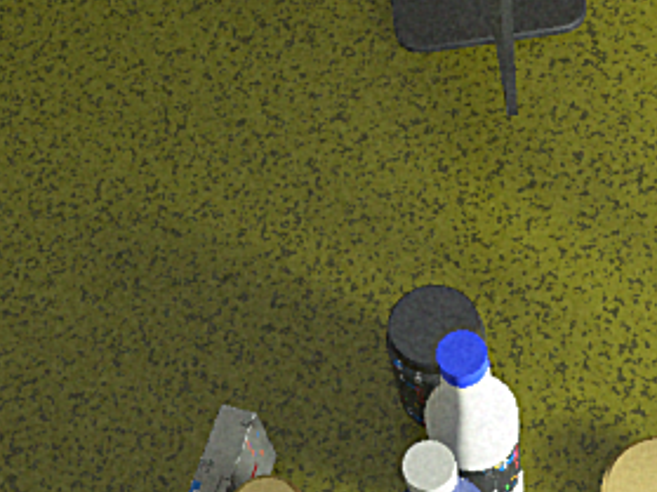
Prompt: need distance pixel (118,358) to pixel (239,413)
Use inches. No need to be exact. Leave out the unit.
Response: 7

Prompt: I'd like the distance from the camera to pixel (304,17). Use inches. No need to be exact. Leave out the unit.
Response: 50

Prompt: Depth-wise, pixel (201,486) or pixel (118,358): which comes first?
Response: pixel (201,486)

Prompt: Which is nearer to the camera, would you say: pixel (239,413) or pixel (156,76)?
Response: pixel (239,413)

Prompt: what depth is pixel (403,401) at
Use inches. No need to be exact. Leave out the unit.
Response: 41

